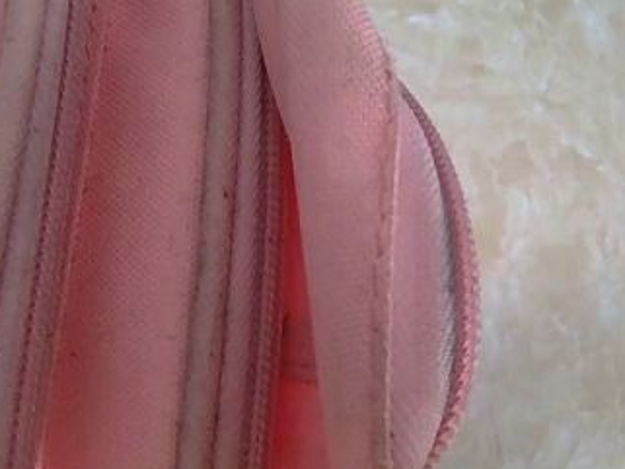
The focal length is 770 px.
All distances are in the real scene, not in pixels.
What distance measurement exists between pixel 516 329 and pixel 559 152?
0.12 meters

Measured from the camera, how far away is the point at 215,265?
115 millimetres

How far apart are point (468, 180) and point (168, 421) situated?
0.35 m

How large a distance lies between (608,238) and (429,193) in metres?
0.47

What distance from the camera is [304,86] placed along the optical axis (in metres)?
0.09

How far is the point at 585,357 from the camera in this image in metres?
0.48

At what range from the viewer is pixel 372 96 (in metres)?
0.09

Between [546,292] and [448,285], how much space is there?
403 millimetres

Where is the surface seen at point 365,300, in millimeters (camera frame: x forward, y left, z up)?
(82, -6, -7)

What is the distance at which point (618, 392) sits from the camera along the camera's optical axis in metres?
0.50

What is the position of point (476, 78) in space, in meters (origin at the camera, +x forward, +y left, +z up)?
(0.459, -0.098, 0.093)

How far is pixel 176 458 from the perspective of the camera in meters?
0.11

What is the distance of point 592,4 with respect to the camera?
53.6cm

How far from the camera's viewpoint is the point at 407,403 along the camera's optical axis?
0.267 ft

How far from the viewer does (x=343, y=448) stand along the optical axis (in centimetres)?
8.2

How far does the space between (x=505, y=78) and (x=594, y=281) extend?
14.7cm

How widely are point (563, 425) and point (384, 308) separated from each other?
0.42 meters

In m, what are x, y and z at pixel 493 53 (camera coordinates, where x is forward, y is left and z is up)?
(0.471, -0.111, 0.111)
